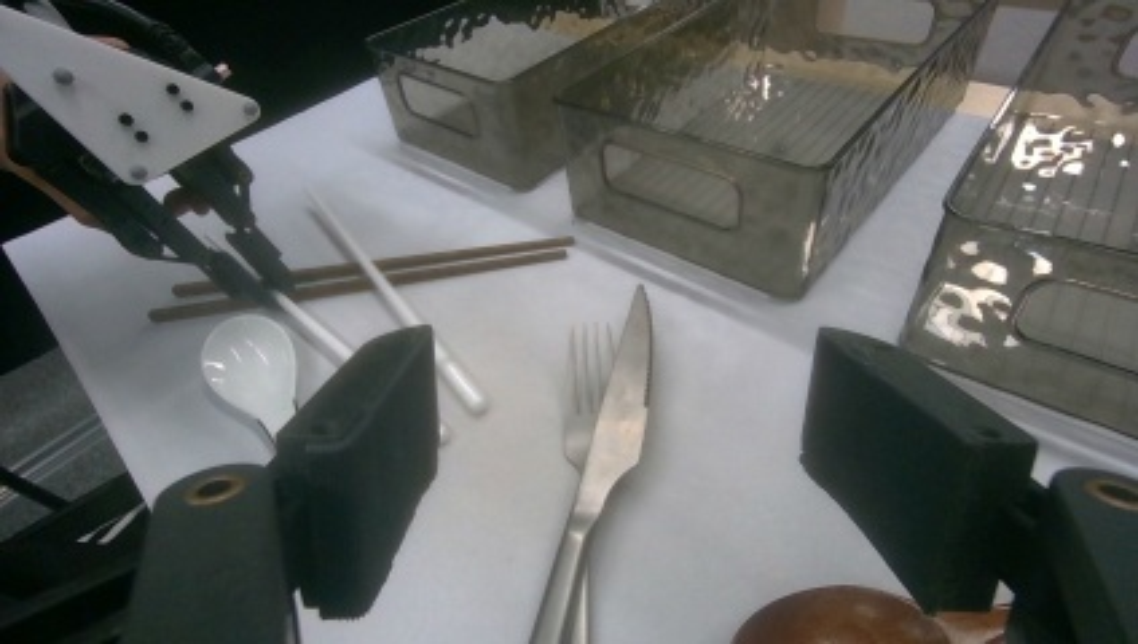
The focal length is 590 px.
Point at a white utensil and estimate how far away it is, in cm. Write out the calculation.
Location: (248, 352)
Endpoints: (230, 400), (286, 332)
Size in pixels = sqrt((286 - 230)^2 + (400 - 332)^2) = 88 px
Physical size ≈ 4.2 cm
Depth = focal length * physical size / size in pixels = 590 * 4.2 / 88 = 28.2 cm
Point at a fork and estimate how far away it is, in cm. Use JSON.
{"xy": [591, 355], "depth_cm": 28.4}
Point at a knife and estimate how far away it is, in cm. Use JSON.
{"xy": [618, 436], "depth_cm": 23.0}
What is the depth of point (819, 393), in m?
0.095
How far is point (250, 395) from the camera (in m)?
0.282
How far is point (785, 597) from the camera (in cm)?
18.2
